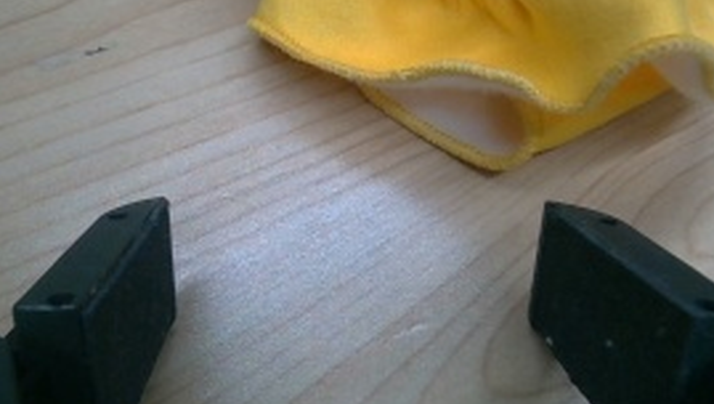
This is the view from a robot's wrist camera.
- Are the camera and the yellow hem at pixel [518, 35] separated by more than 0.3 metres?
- No
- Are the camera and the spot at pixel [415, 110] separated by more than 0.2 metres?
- No
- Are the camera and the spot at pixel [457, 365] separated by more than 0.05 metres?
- Yes
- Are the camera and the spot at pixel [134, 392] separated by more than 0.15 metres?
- No
